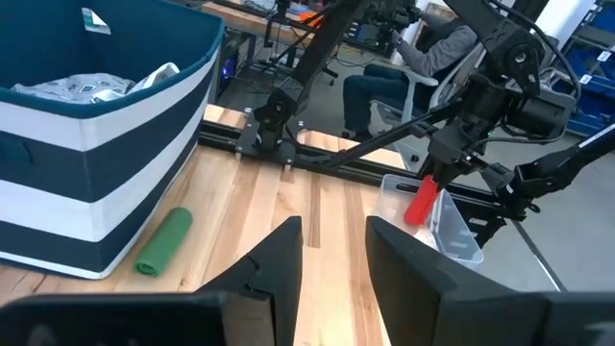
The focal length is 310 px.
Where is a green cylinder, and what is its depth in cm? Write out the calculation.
Pixel: (157, 254)
Opposite edges: (143, 274), (186, 209)
Size in the image = √((186 − 143)² + (274 − 209)²) = 78 px
Real size ≈ 10.7 cm
Distance from the camera = focal length × real size / size in the image = 310 × 10.7 / 78 = 42.5 cm
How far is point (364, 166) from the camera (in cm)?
74.3
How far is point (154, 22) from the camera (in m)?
0.534
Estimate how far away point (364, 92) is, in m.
2.232
